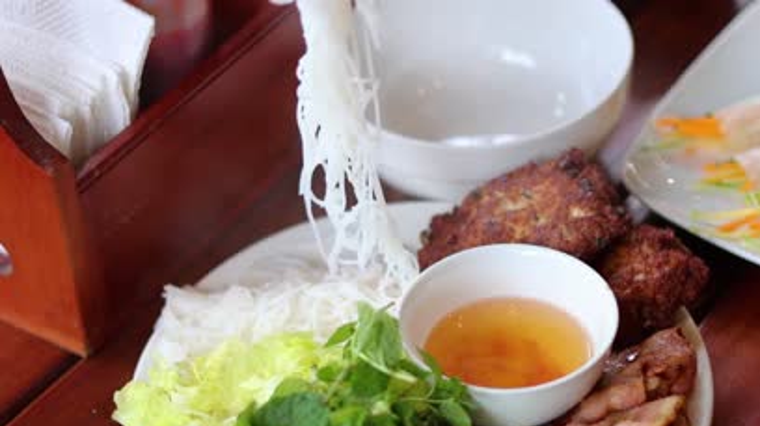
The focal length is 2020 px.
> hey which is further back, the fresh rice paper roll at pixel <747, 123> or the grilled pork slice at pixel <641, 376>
The fresh rice paper roll
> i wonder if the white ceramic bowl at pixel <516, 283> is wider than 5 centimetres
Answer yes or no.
Yes
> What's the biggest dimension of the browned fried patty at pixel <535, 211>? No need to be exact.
Around 8 centimetres
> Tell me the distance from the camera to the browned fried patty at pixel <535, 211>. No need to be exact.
Around 87 centimetres
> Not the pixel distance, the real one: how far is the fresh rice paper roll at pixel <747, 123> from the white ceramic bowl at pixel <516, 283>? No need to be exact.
Around 17 centimetres
